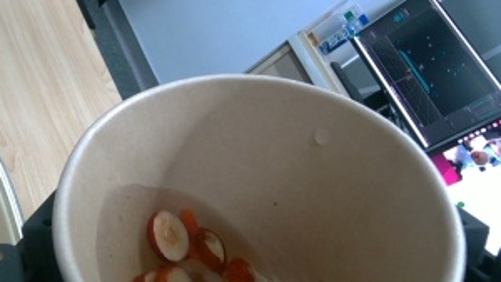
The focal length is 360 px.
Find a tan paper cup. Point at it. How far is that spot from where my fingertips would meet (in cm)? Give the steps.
Where the fingertips would meet: pixel (233, 179), depth: about 11.2 cm
Tan paper cup: pixel (298, 174), depth: about 10.8 cm
Ahead = object depth - fingertip depth = 10.8 - 11.2 = -0.4 cm
Right of the fingertips: about 1.9 cm
Down from the fingertips: about -0.2 cm
Total distance = sqrt(ahead^2 + right^2 + down^2) = sqrt((-0.4)^2 + 1.9^2 + (-0.2)^2) = 2.0 cm
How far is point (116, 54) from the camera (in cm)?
166.0
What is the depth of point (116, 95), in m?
0.482
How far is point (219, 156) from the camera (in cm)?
11.2
